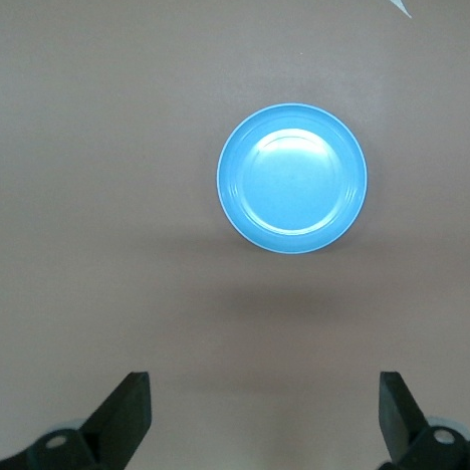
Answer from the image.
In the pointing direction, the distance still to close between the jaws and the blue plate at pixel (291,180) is 37.5 centimeters.
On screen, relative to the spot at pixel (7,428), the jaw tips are higher.
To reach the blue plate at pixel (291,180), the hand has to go right.
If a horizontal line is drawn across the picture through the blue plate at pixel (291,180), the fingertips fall below it.
